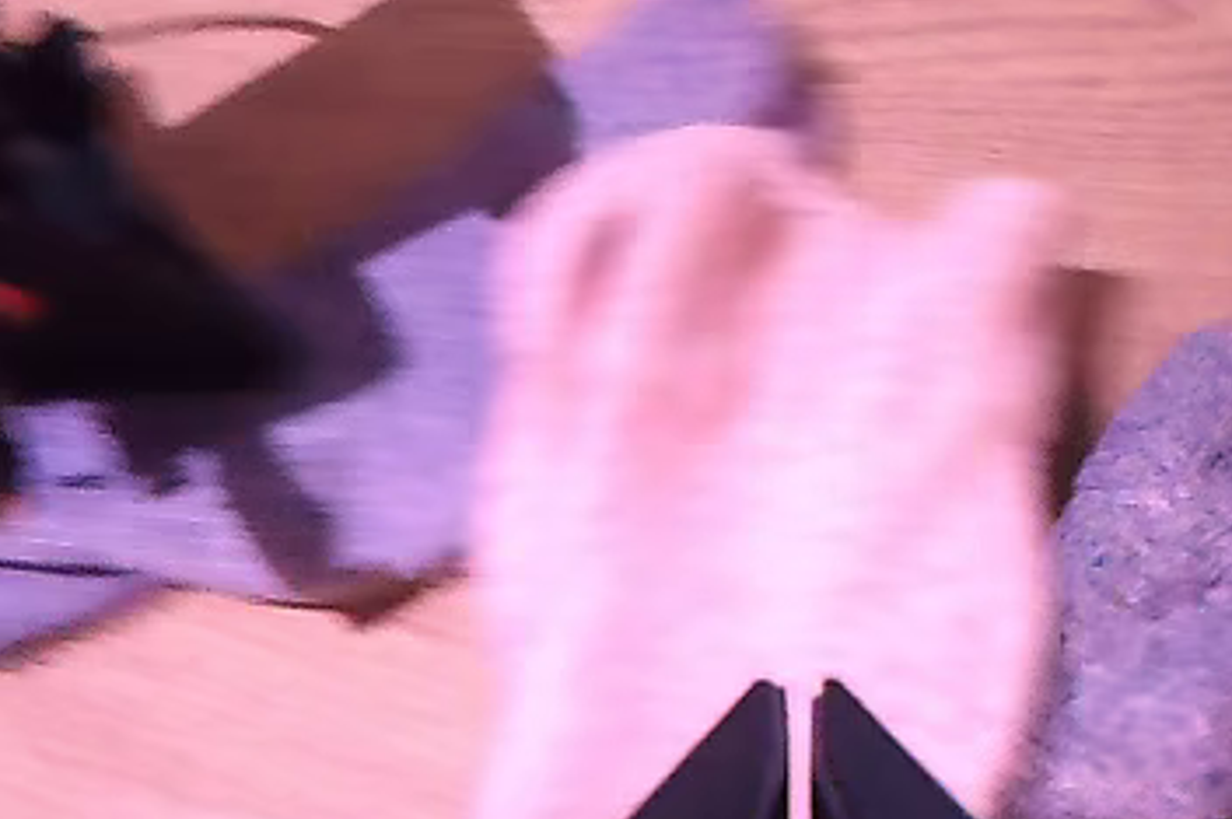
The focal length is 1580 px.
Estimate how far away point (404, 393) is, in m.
0.348
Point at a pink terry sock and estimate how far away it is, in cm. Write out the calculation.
Location: (750, 460)
Opposite edges: (501, 669), (1037, 685)
Apparent span = sqrt((1037 - 501)^2 + (685 - 669)^2) = 536 px
Actual span: about 10.6 cm
Distance = focal length * actual span / apparent span = 1580 * 10.6 / 536 = 31.2 cm
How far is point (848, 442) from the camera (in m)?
0.311
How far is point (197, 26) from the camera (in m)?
0.415
